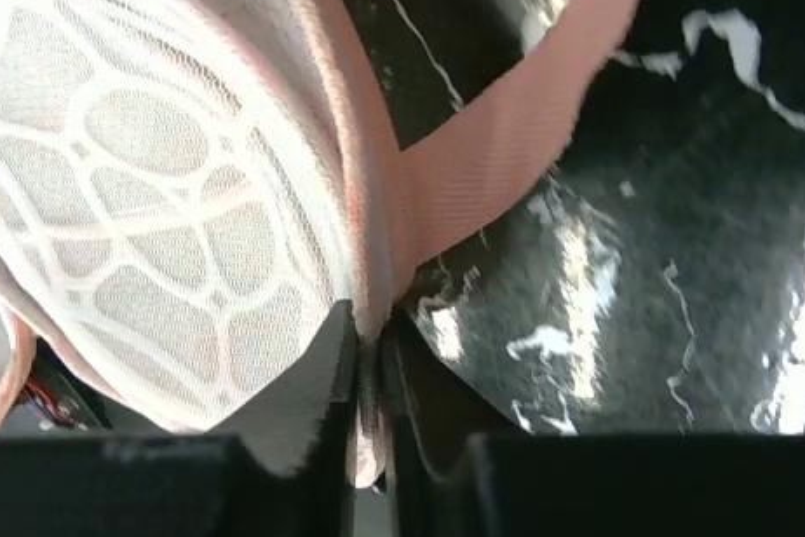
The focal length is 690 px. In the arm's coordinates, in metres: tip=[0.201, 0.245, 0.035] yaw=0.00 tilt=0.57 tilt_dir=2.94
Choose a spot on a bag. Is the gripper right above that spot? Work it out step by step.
Bag: at (105, 32)
Spot straight below the gripper: (430, 244)
Offset right in the image ~ -0.085 m
Offset up in the image ~ 0.039 m
Image right, in the arm's axes = (cos(yaw), sin(yaw)) = (cos(0.00), sin(0.00)) = (1.000, 0.000)
Image up, in the arm's axes = (-sin(yaw), cos(yaw)) = (0.000, 1.000)
Move = offset right * image right + offset up * image up = -0.085 * (1.000, 0.000) + 0.039 * (0.000, 1.000) = (-0.085, 0.039) m
New position = tip + move = (0.201, 0.245) + (-0.085, 0.039) = (0.116, 0.284) m
Distance to move = sqrt((-0.085)**2 + 0.039**2) = 0.094 m
Lined up (within 0.02 m)? 0.094 >= 0.02, so no
